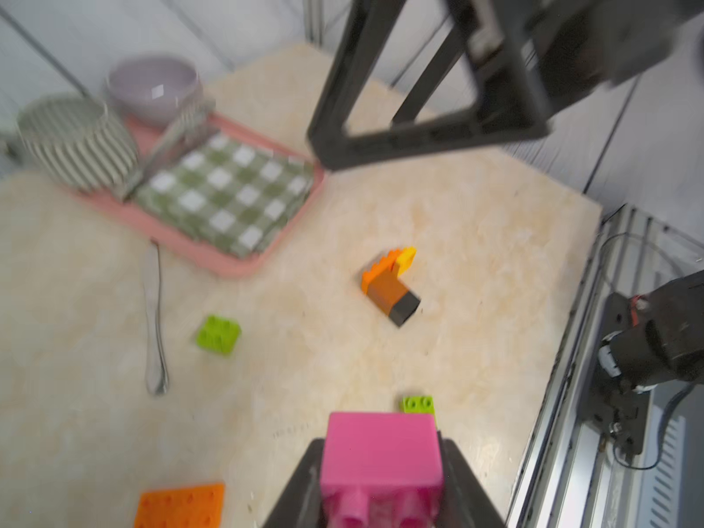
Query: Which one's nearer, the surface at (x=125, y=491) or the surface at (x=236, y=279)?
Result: The nearer one is the surface at (x=125, y=491).
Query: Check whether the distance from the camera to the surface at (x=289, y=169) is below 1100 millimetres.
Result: Yes.
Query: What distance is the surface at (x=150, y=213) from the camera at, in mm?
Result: I'd say 385 millimetres.
